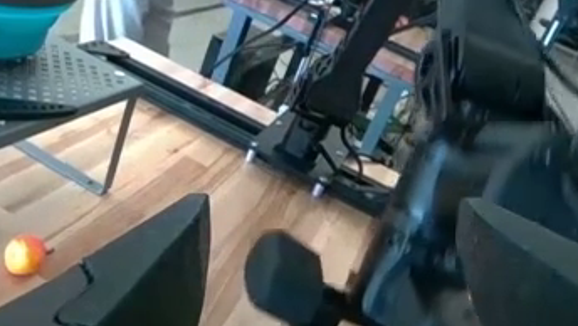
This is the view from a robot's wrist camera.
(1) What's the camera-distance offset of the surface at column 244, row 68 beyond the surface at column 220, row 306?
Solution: 166.0 centimetres
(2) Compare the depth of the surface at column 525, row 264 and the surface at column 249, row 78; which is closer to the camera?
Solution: the surface at column 525, row 264
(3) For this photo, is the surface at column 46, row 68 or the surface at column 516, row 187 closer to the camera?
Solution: the surface at column 516, row 187
